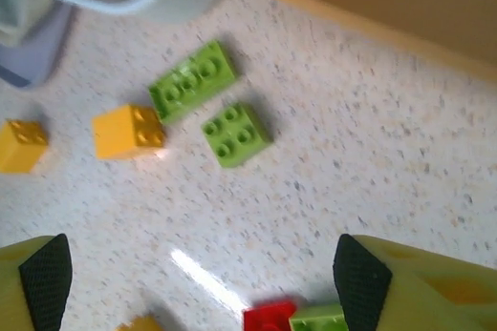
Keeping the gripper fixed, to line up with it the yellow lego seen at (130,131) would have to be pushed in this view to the right.
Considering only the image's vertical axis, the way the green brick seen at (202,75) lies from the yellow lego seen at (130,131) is up.
